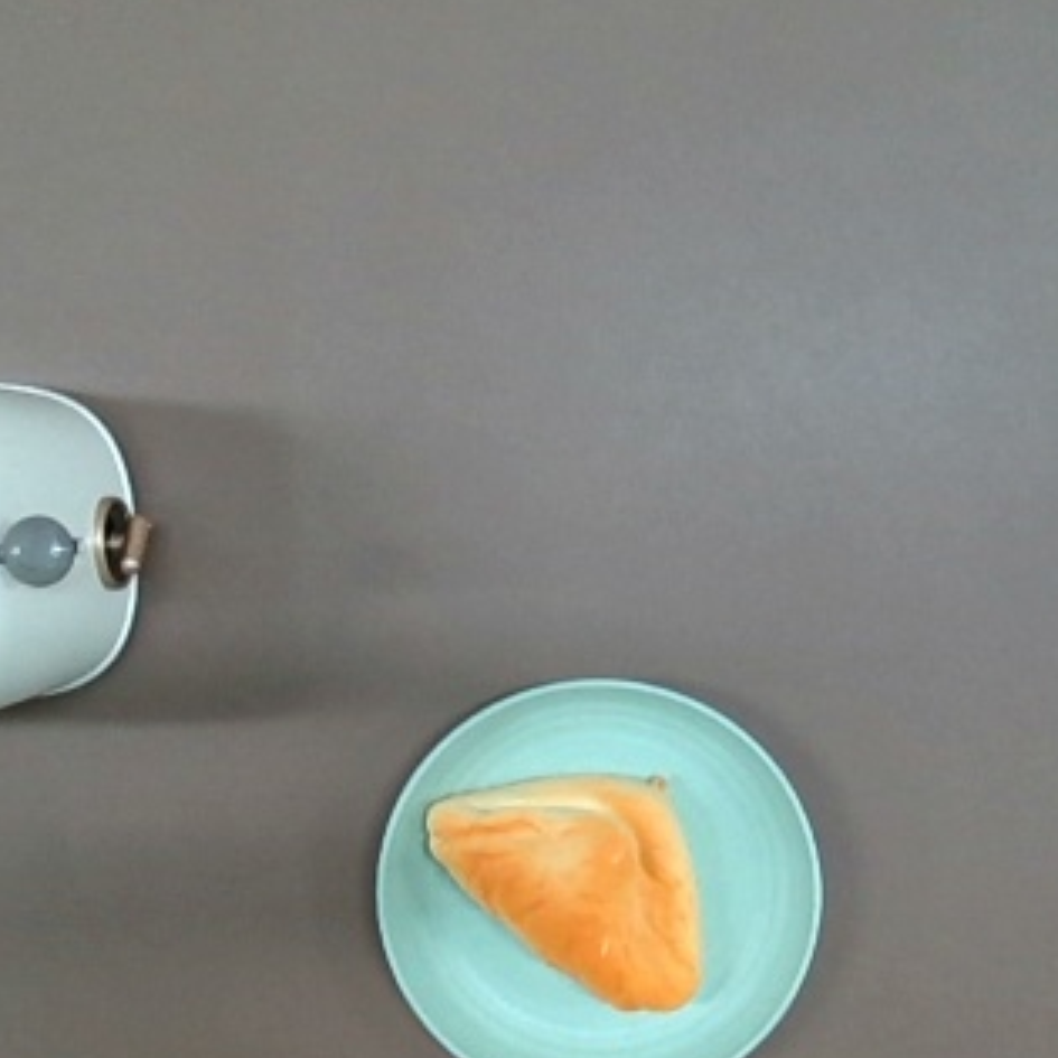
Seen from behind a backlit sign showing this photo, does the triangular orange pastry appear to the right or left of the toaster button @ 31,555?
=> Left.
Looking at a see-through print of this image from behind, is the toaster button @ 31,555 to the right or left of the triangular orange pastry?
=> Right.
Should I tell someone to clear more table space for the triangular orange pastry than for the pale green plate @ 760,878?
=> No.
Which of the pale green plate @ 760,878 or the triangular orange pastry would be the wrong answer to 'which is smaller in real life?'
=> The pale green plate.
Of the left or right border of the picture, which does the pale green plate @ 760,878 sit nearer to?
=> Right.
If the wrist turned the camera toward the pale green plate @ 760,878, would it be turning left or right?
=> Right.
